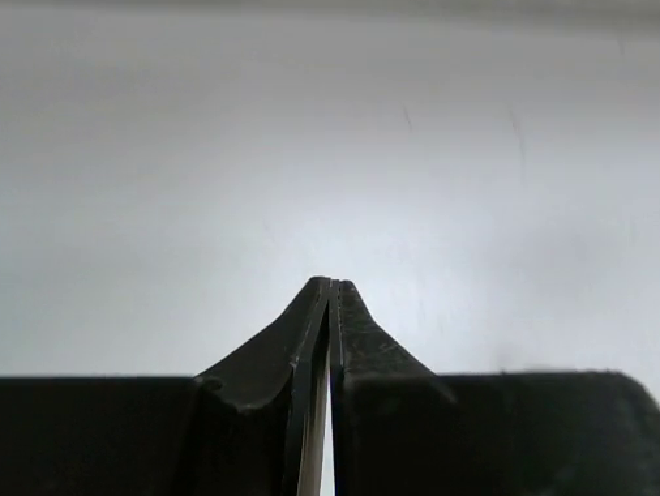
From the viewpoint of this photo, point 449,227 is 42.0 cm away.
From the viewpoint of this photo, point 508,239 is 42.5 cm away.
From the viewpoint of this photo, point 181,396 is 3.8 cm away.
